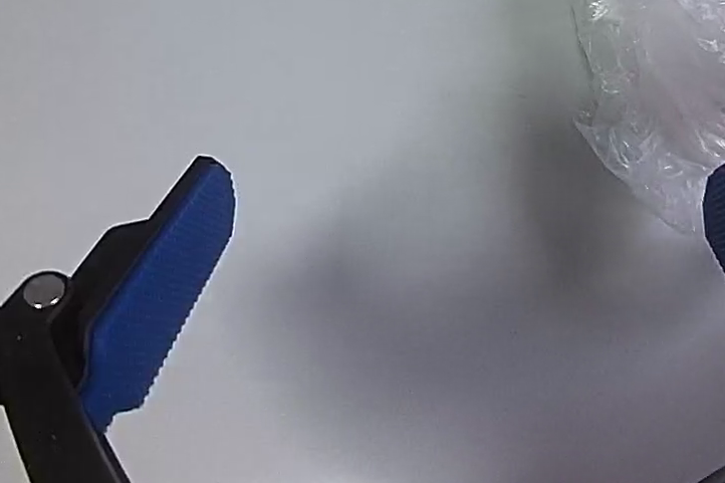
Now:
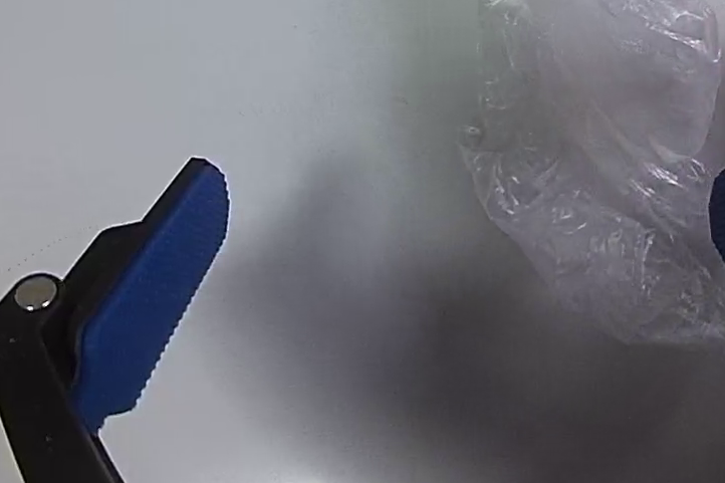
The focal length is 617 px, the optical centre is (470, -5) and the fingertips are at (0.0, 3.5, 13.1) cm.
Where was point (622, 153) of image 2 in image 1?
[700, 124]
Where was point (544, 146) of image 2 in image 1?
[644, 120]
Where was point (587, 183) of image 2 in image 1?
[677, 146]
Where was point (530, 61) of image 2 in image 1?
[631, 59]
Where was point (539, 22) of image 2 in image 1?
[635, 30]
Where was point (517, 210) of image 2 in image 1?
[630, 164]
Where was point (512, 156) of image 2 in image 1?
[621, 128]
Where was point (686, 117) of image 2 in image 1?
out of view
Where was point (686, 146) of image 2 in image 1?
out of view
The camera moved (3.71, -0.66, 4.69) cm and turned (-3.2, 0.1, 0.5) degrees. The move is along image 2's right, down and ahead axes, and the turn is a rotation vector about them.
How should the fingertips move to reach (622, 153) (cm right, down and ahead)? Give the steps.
In image 1: (700, 124)
Lens distortion: too large to triangulate
Depth by eye ≈ 13.9 cm
Right of the camera ≈ 3.6 cm
Down from the camera ≈ 3.7 cm
From the fingertips = (right, down, depth) - fingertips = (3.6, 3.7, 13.9) - (0.0, 3.5, 13.1) = (3.6, 0.2, 0.8) cm
Between the fingers? maybe
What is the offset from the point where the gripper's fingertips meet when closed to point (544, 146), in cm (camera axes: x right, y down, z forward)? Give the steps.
In image 1: (644, 120)
Lens distortion: too large to triangulate
Depth by eye ≈ 14.3 cm
Right of the camera = (x - centre x) · depth / focal length = (544 - 470) · 14.3 / 617 = 1.7 cm
Down from the camera = (y - centre y) · depth / focal length = (146 - (-5)) · 14.3 / 617 = 3.5 cm
From the fingertips = (right, down, depth) - fingertips = (1.7, 3.5, 14.3) - (0.0, 3.5, 13.1) = (1.7, 0.0, 1.2) cm
Between the fingers? maybe
